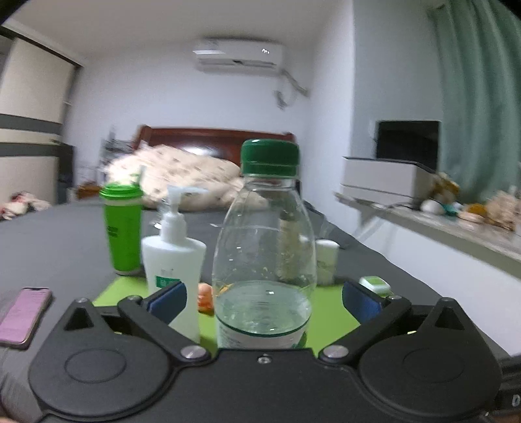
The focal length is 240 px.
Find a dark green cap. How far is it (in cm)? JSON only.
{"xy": [270, 157], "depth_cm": 11.2}
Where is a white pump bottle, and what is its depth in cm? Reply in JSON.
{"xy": [174, 256], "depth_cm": 21.4}
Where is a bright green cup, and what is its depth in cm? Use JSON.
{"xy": [122, 227], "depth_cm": 38.3}
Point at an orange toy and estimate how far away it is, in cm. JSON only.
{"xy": [205, 300], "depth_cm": 33.2}
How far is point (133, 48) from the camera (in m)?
1.778
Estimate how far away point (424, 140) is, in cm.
72.8
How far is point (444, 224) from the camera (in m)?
0.408
